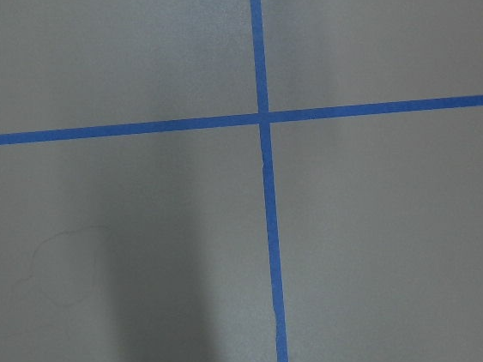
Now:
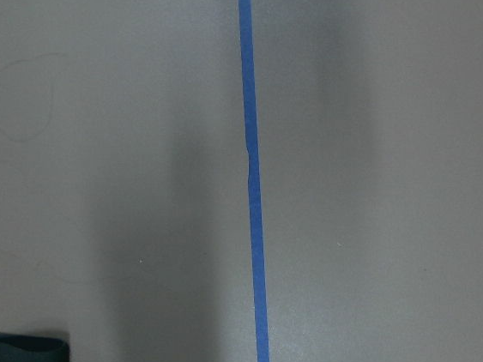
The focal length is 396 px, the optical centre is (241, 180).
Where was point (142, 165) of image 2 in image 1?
[179, 327]
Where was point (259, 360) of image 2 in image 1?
out of view
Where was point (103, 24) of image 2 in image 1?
[140, 199]
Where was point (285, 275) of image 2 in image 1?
out of view
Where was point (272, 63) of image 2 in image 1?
[294, 234]
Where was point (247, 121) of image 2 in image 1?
[273, 286]
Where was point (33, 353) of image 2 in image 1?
out of view
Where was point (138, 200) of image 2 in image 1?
[176, 359]
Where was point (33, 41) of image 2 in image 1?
[74, 215]
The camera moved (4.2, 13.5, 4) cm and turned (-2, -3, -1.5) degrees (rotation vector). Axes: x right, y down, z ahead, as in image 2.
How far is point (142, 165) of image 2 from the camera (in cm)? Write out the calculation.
Match in image 1: (179, 327)
Lens distortion: small
Corrected for the turn = (179, 327) rotated by (2, 3, 1.5) degrees = (197, 309)
Shift in y = 309 − 165 = 144 px
Pixels from centre = 309 − 180 = 129 px
Depth = (focal length × move down − pixels from centre × move ahead) / shift = (396 × 13.5 − 129 × 4) / 144 = (5346 − 516) / 144 = 4830 / 144 = 33.5 cm
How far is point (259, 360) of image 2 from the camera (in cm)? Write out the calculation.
Match in image 1: out of view, so can't triangulate
Depth by eye ≈ 32.8 cm
